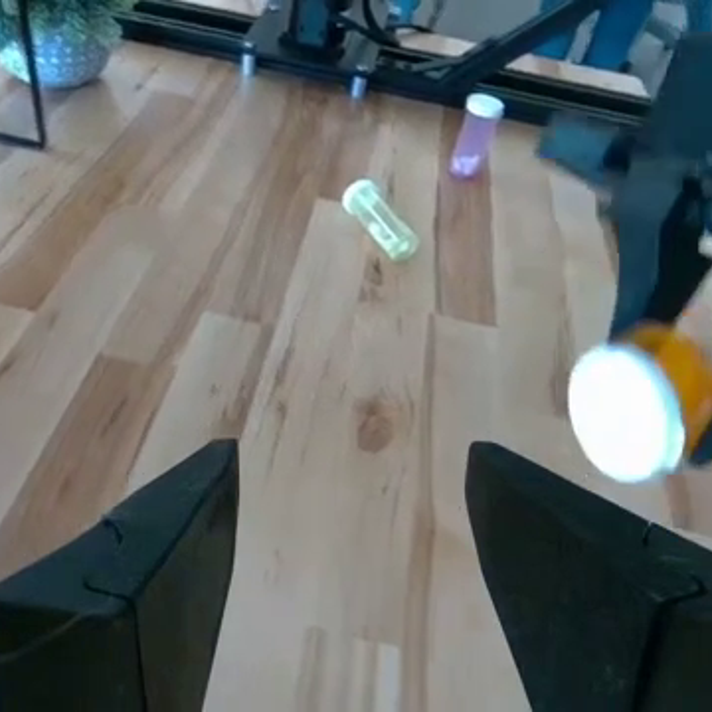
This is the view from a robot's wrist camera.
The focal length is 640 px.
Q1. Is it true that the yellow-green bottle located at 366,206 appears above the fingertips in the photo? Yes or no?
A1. Yes.

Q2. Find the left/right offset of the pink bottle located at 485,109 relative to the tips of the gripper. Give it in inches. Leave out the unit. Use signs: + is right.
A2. 4.8

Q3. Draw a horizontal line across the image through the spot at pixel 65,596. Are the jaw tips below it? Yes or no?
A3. No.

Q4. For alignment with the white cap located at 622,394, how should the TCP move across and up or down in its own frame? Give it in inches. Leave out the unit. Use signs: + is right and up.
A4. 4.4, -1.6

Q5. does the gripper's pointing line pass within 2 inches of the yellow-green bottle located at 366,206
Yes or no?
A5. Yes.

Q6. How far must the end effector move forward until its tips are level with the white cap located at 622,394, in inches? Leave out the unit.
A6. 5.2

